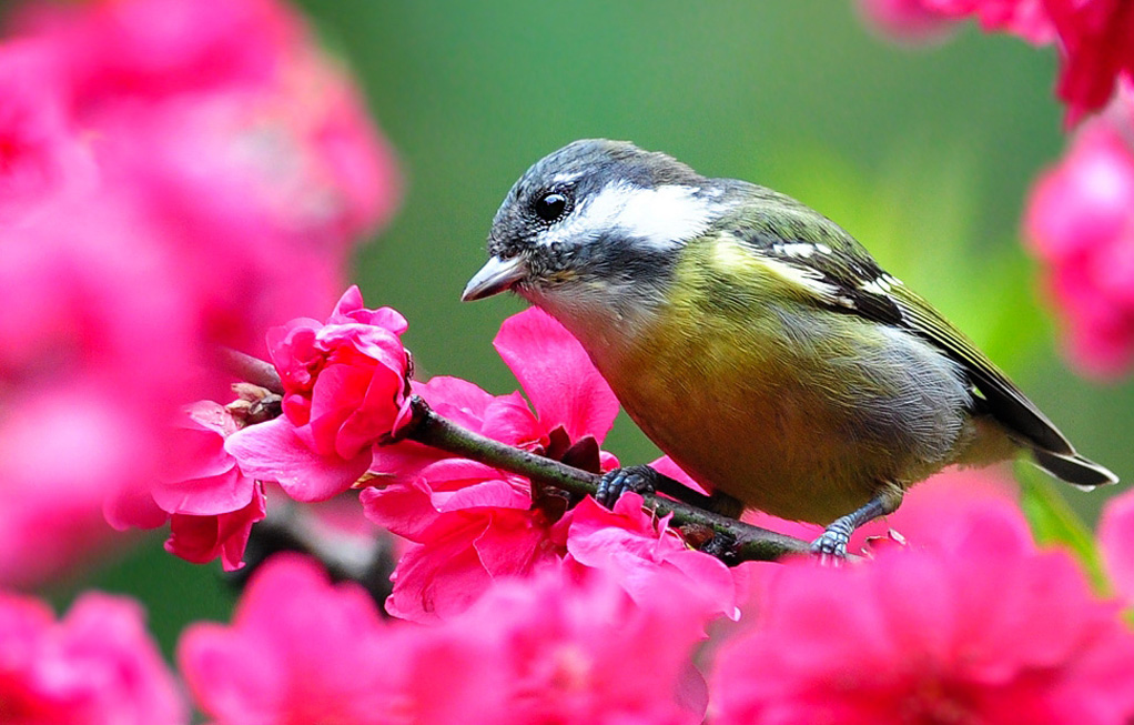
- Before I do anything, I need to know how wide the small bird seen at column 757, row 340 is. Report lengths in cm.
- 4.9 centimeters.
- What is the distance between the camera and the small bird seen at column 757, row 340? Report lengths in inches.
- 10.7 inches.
